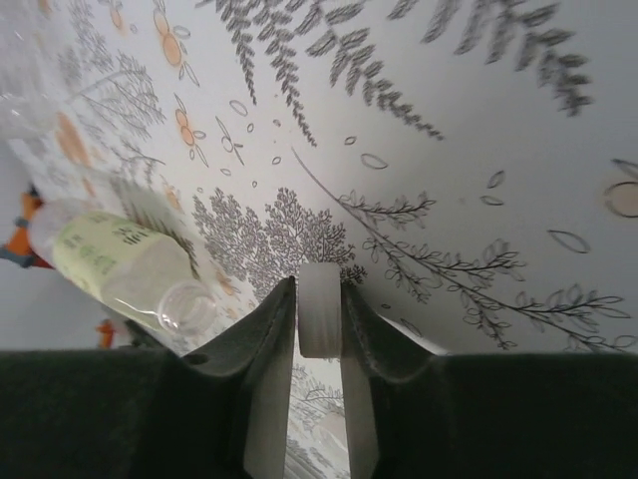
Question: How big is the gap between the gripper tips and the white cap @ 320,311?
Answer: About 0.6in

